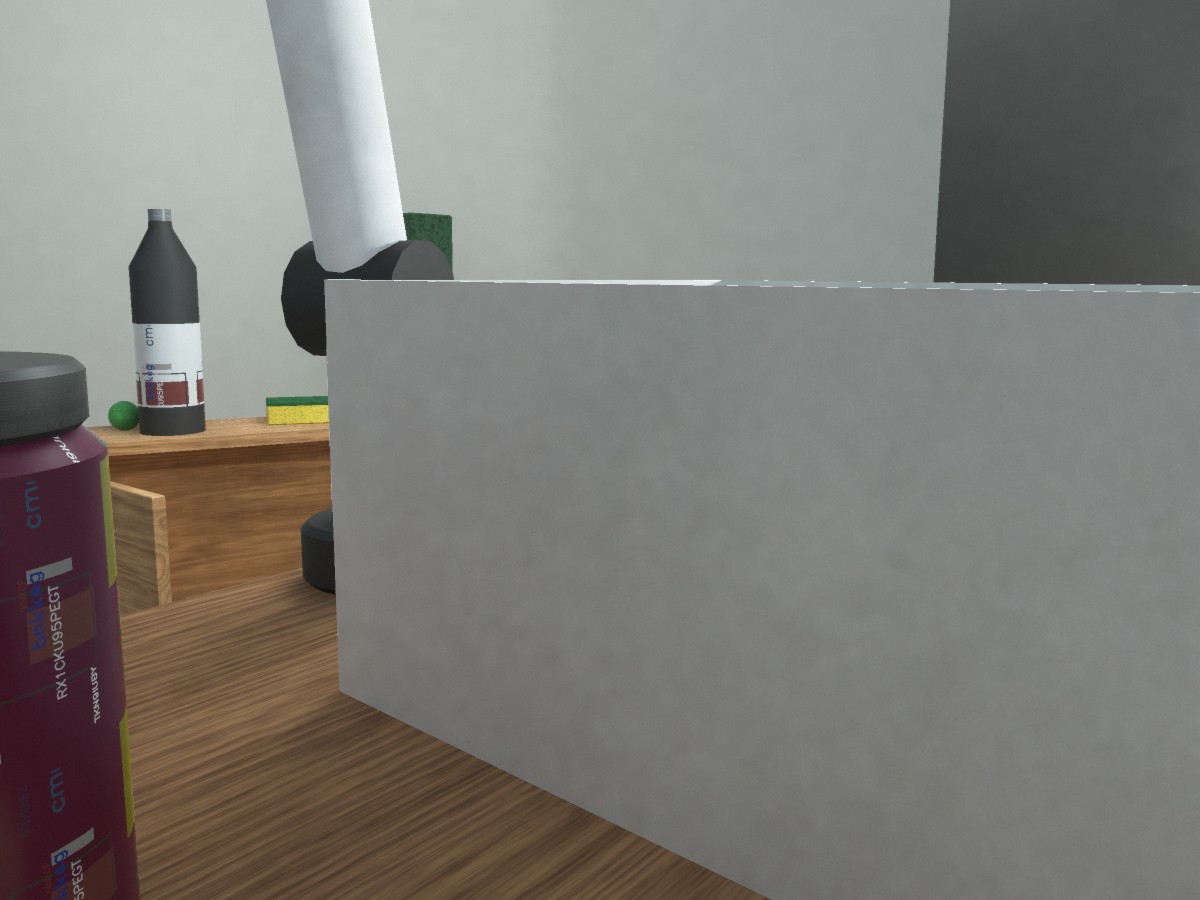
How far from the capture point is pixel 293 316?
1.833ft

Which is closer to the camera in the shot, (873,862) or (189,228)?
(873,862)

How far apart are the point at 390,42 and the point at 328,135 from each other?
2488mm

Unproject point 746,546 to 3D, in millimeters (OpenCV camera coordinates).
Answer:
(40, 26, 283)

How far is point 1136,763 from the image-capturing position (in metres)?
0.22

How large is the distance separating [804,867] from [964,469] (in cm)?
12.1

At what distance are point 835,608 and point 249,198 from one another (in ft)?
8.77

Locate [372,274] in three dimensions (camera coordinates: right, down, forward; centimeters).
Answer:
(-11.7, -9.0, 53.5)

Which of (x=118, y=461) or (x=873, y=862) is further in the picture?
(x=118, y=461)

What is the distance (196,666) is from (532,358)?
9.42 inches

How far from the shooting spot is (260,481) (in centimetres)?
166.0

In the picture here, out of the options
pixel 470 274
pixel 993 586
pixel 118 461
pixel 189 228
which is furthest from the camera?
pixel 470 274

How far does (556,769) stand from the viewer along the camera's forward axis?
0.35m

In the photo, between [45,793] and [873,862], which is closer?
[45,793]

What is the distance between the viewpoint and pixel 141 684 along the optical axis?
44.1 centimetres

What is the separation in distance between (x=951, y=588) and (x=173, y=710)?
313mm

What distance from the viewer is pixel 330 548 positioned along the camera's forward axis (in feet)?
1.83

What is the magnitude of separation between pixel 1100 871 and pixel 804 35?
3584 mm

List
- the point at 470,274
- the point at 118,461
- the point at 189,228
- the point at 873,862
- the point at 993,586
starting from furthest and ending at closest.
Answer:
the point at 470,274 → the point at 189,228 → the point at 118,461 → the point at 873,862 → the point at 993,586

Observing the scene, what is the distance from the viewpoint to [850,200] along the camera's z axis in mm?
3651

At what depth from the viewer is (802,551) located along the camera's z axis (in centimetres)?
27.1

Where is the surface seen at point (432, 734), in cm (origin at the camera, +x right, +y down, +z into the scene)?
(-6.3, 10.8, 39.3)

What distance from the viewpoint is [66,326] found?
250.3cm
